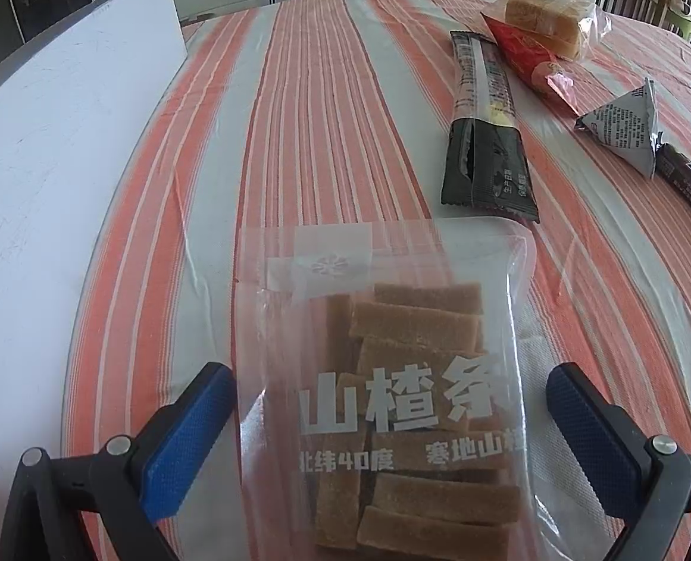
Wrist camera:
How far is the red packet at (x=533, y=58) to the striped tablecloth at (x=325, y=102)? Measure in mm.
146 millimetres
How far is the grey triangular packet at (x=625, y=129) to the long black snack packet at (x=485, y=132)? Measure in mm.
90 millimetres
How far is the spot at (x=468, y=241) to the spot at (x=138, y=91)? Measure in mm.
241 millimetres
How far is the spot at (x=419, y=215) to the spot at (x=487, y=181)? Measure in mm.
34 millimetres
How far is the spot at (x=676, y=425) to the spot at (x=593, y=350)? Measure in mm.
49 millimetres
